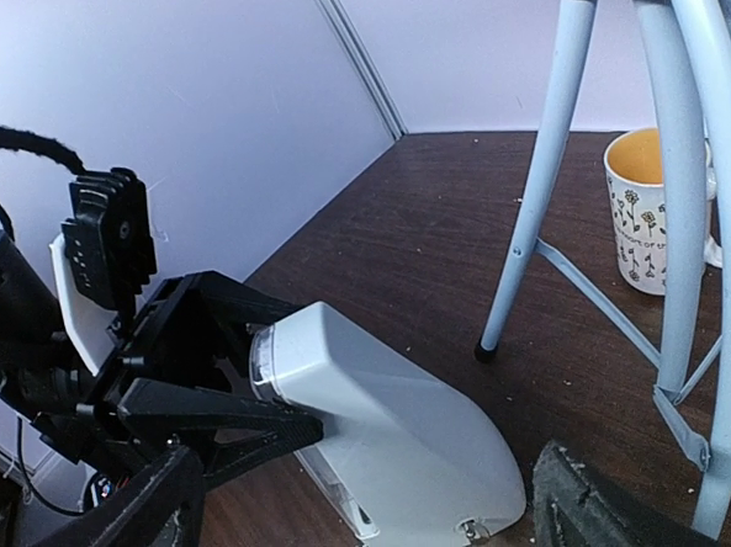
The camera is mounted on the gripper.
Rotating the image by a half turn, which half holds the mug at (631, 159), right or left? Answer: left
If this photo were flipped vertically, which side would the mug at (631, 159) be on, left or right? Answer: right
